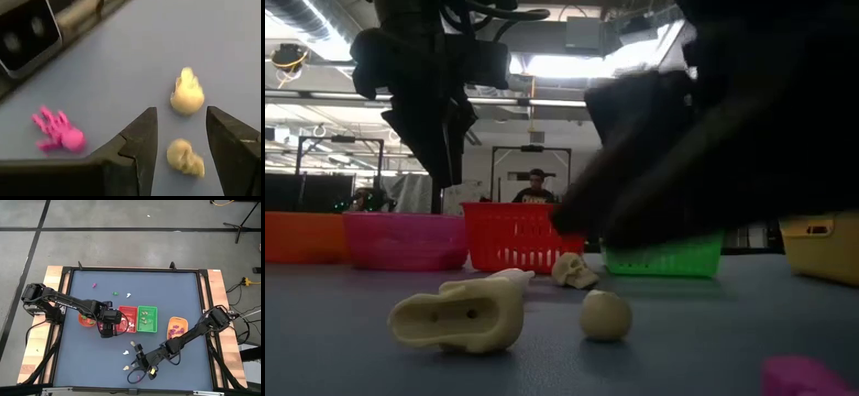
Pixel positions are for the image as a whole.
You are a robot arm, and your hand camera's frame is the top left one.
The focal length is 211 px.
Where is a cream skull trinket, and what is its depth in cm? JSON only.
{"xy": [185, 158], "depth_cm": 12.2}
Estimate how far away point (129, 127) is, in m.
0.08
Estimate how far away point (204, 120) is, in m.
0.15
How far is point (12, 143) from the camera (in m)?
0.12
